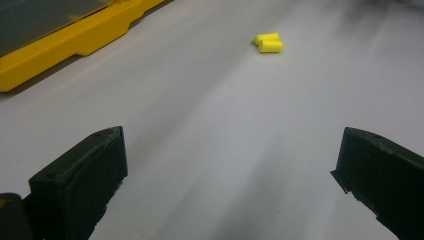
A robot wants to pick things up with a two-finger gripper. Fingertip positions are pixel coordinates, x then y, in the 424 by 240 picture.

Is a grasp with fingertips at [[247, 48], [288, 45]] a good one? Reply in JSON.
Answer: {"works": true}

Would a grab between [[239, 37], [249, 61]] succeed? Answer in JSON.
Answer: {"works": false, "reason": "misses"}

